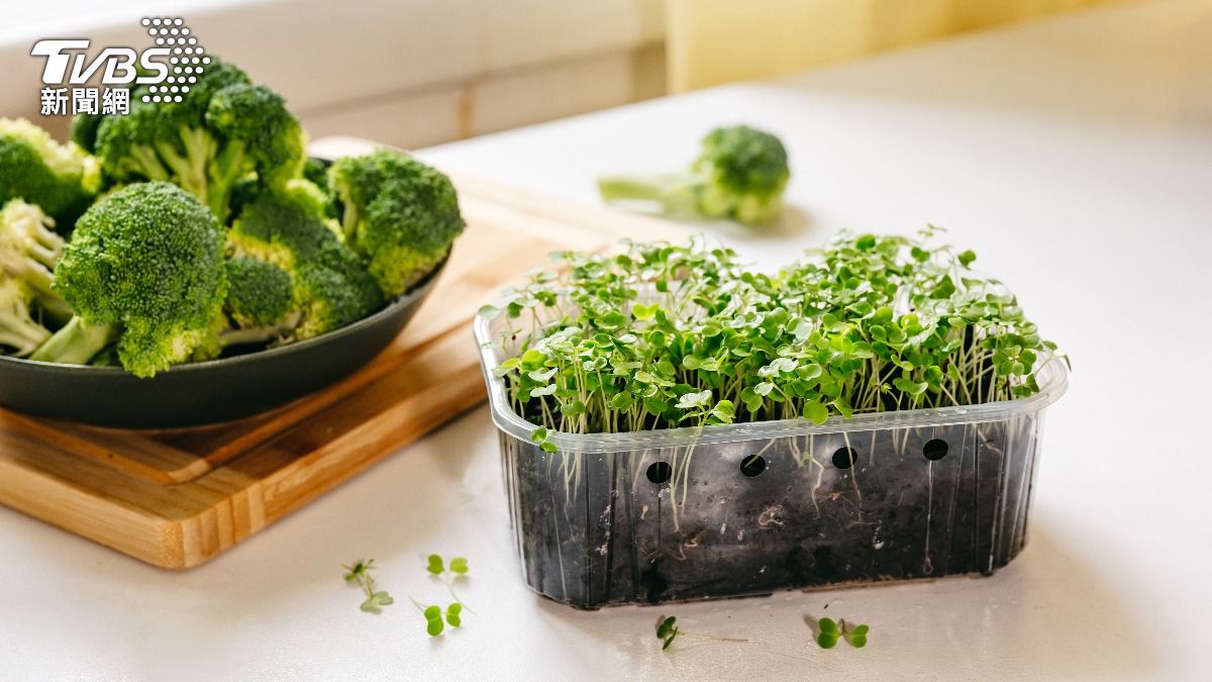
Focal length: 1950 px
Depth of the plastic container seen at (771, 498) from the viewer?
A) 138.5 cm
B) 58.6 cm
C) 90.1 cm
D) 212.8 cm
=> B)
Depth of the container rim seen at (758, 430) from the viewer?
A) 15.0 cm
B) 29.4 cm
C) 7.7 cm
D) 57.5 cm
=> D)
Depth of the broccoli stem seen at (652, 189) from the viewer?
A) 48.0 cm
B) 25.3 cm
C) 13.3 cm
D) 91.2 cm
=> D)
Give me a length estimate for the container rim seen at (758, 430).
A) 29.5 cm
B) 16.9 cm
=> B)
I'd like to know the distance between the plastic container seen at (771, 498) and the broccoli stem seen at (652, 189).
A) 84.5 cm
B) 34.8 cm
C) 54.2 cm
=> B)
